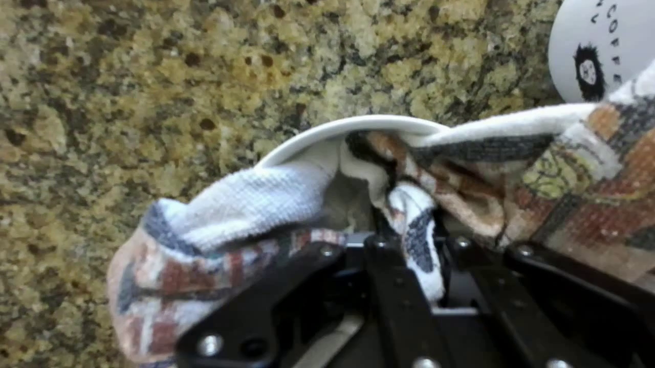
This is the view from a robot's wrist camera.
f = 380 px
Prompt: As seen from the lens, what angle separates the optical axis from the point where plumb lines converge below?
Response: approx. 19 deg

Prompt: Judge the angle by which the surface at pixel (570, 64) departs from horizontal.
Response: approx. 82 deg

